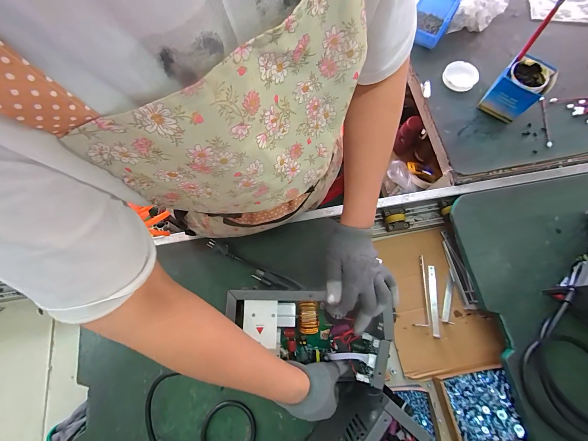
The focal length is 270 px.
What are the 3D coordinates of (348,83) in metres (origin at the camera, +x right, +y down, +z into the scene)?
(0.049, -0.127, 0.252)

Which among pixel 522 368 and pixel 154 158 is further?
pixel 522 368

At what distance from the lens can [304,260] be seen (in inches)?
23.31

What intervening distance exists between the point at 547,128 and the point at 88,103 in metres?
0.942

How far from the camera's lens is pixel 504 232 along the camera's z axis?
633mm

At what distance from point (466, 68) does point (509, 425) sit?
0.831 m

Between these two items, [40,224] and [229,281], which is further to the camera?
[229,281]

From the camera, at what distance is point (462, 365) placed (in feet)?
2.037

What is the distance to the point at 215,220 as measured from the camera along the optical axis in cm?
42.6

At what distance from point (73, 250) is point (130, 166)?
0.234ft

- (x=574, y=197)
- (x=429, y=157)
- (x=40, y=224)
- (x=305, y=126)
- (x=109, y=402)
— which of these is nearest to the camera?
(x=40, y=224)

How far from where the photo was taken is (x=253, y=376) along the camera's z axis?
1.061ft

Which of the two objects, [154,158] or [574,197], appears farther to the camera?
[574,197]

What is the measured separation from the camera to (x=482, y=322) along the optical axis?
2.081 feet

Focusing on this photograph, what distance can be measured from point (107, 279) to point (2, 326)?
2.421ft

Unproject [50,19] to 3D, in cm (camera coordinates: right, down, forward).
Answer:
(-11.4, -9.4, 12.5)

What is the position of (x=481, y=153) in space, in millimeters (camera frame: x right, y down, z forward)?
(455, -164, 673)

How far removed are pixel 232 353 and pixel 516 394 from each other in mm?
580

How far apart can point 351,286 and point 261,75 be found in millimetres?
305

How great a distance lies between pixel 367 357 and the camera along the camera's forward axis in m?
0.414

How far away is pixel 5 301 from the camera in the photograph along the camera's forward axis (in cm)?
66.5

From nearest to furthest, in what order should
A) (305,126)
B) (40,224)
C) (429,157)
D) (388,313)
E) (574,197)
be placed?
(40,224) < (305,126) < (388,313) < (574,197) < (429,157)

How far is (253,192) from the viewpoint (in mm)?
277
